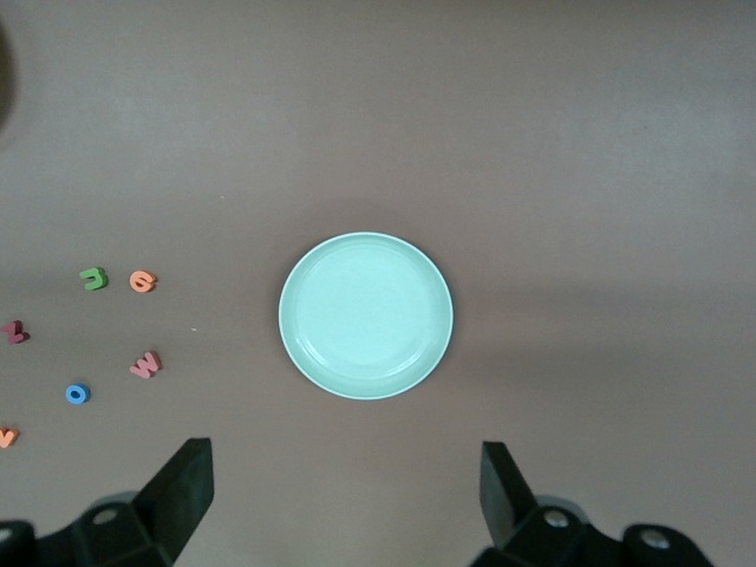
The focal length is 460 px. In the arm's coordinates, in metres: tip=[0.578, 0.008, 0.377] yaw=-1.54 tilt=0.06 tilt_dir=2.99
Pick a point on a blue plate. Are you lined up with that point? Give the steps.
Blue plate: at (366, 313)
Going straight down, the gripper lands at: (372, 279)
Offset right in the image ≈ -0.007 m
Offset up in the image ≈ -0.041 m
Image right, in the arm's axes = (cos(yaw), sin(yaw)) = (cos(-1.54), sin(-1.54)) = (0.031, -1.000)
Image up, in the arm's axes = (-sin(yaw), cos(yaw)) = (1.000, 0.031)
Move = offset right × image right + offset up × image up = -0.007 × (0.031, -1.000) + (-0.041) × (1.000, 0.031) = (-0.041, 0.006) m
New position = tip + move = (0.578, 0.008) + (-0.041, 0.006) = (0.537, 0.014) m
Distance to move = √((-0.041)² + 0.006²) = 0.041 m
Lined up (within 0.02 m)? 0.041 ≥ 0.02, so no
